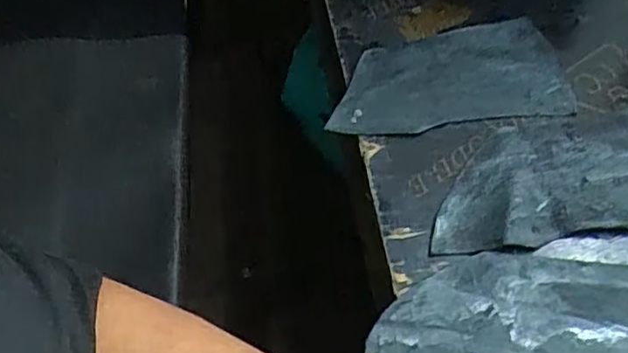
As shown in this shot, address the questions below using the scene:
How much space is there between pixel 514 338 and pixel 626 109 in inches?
7.32

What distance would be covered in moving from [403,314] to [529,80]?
0.192 meters

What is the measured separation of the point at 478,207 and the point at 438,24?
0.501 ft

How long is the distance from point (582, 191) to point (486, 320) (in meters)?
0.106

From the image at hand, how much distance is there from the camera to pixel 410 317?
0.345 m

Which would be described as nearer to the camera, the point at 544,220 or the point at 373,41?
the point at 544,220

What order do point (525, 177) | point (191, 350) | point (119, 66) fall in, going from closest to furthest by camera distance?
point (191, 350)
point (525, 177)
point (119, 66)

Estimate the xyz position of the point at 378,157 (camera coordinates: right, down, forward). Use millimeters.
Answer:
(42, -12, 406)

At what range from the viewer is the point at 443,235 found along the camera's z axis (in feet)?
1.219

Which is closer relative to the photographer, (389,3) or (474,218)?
(474,218)

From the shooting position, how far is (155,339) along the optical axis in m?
0.305

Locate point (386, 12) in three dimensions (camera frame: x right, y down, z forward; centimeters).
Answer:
(5.4, -12.1, 46.7)

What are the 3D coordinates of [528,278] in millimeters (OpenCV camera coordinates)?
(122, 58, 355)

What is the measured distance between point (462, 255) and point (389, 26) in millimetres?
184

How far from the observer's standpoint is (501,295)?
35.1cm

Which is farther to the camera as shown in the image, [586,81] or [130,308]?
[586,81]

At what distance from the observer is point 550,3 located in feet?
1.475

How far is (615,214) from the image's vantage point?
14.64 inches

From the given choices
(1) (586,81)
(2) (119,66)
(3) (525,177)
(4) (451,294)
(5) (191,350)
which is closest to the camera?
(5) (191,350)

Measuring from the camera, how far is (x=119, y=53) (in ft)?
2.659

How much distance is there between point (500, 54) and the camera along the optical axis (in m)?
0.443

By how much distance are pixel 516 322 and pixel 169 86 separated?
2.028 ft

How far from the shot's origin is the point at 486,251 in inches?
14.35
